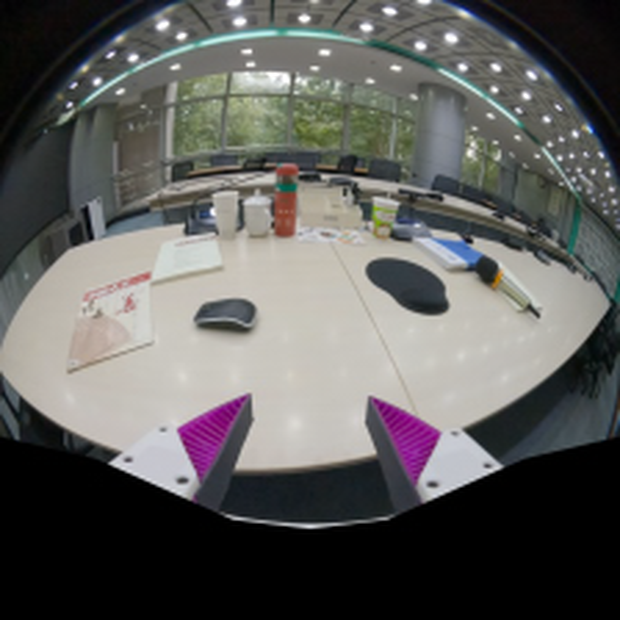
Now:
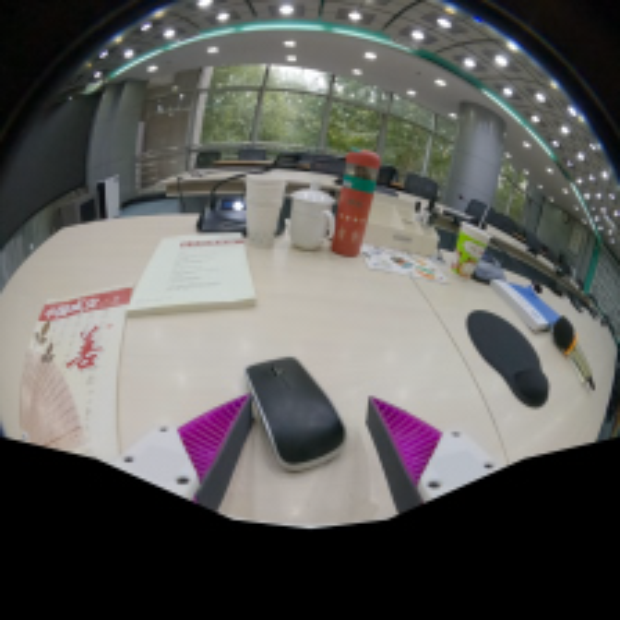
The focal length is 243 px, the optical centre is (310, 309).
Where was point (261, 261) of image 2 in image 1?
[228, 247]
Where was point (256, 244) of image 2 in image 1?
[224, 238]
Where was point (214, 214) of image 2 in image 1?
[195, 222]
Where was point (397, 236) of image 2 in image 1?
[326, 217]
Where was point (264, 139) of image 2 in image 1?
[233, 144]
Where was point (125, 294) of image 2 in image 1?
[147, 275]
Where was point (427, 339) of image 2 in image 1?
[327, 275]
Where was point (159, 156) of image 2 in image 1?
[135, 173]
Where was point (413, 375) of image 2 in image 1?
[310, 291]
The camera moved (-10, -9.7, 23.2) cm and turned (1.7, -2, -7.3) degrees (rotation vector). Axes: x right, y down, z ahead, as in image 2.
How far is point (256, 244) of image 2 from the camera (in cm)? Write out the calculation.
In image 1: (224, 238)
Lens distortion: too large to triangulate
Depth by eye ≈ 46.7 cm
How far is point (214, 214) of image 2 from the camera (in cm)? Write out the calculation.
In image 1: (195, 222)
Lens distortion: too large to triangulate
Depth by eye ≈ 51.9 cm
